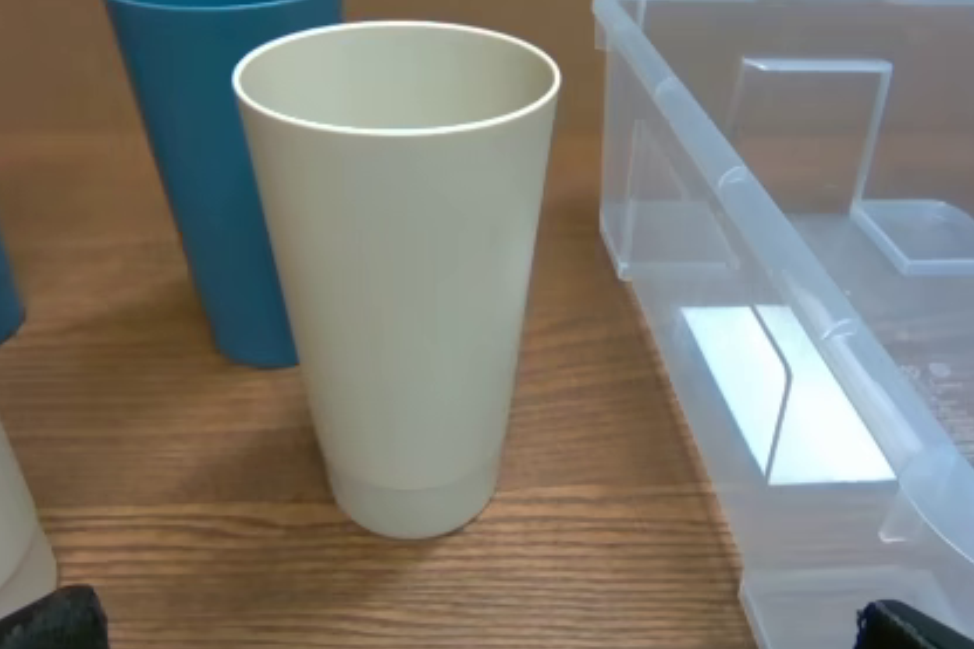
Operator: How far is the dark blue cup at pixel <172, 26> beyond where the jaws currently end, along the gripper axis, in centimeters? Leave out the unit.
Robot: 21.0
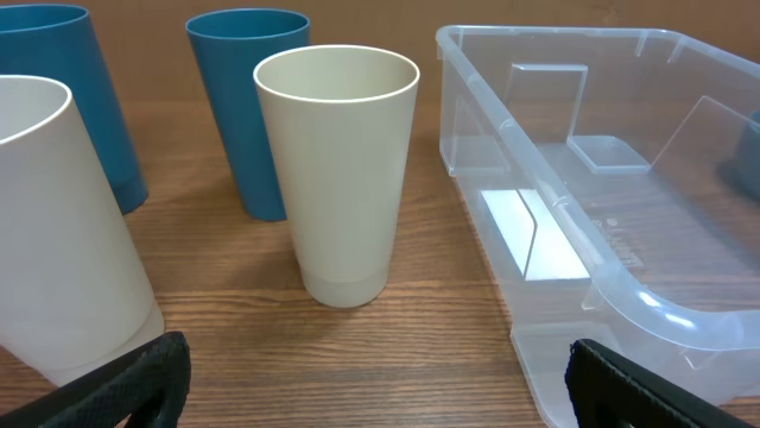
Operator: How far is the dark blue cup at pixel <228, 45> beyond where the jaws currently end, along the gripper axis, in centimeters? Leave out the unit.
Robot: 20.9
